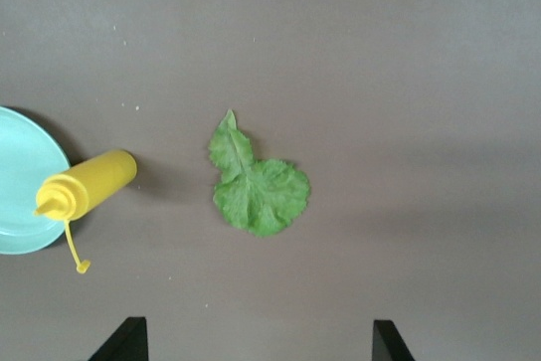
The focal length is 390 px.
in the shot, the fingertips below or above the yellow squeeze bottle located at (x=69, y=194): Below.
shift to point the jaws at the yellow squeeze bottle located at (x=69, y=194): Left by 7.6 inches / up by 1.2 inches.
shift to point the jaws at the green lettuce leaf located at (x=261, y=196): Left by 0.9 inches / up by 0.4 inches.
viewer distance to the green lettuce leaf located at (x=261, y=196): 20.0 inches.
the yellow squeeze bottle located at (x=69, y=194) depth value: 14.1 inches.
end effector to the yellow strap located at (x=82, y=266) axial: 9.2 inches.
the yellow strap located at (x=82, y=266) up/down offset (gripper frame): Down by 1.9 inches.
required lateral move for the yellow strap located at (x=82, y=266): Left.
